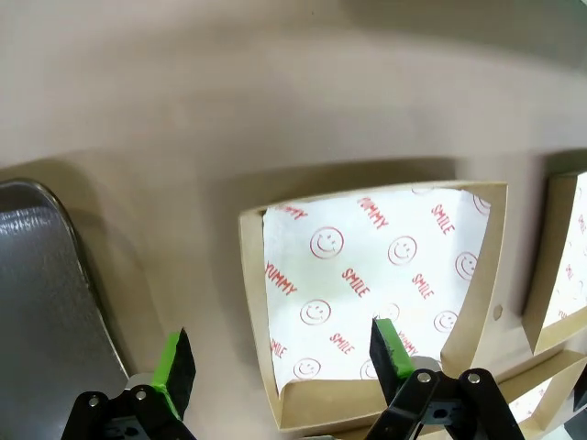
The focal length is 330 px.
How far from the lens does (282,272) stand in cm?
17.9

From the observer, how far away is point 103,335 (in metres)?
0.175

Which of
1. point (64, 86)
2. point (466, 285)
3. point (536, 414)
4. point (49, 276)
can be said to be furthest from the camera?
point (536, 414)

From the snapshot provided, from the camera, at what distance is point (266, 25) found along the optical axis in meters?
0.135

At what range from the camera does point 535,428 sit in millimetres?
287

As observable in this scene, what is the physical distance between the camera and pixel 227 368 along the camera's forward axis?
200mm

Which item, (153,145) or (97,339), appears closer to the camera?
(153,145)

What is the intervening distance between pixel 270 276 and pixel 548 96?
0.217 meters

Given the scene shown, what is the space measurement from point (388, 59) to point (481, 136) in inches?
2.86

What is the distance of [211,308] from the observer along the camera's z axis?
0.183 metres

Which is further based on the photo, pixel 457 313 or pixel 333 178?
pixel 457 313

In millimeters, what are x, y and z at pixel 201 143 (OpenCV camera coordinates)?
(-41, -40, 151)

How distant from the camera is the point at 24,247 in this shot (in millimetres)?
151

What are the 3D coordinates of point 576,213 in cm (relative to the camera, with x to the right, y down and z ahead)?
(22.9, -1.1, 19.2)

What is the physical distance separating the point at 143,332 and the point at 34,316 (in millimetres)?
78

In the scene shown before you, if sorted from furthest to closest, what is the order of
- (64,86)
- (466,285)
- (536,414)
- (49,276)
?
1. (536,414)
2. (466,285)
3. (49,276)
4. (64,86)

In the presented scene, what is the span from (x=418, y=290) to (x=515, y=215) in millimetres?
86

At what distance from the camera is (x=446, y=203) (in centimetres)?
17.4

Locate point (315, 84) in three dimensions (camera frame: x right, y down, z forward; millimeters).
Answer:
(13, -67, 148)

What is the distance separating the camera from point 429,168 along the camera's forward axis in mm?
169

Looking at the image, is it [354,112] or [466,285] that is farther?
[466,285]

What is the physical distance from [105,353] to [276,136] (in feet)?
0.553

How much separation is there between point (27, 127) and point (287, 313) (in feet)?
0.597
